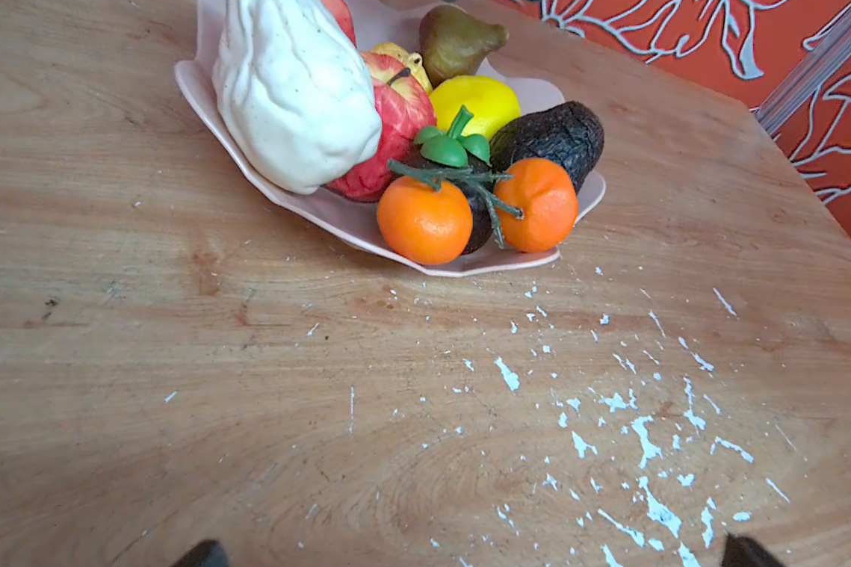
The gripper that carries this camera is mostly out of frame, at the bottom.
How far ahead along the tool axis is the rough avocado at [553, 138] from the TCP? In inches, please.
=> Roughly 8.6 in.
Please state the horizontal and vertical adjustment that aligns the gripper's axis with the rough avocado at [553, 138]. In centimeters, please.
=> To center the rough avocado at [553, 138] on the tool axis, the gripper moves 4.6 cm right and 2.8 cm up.
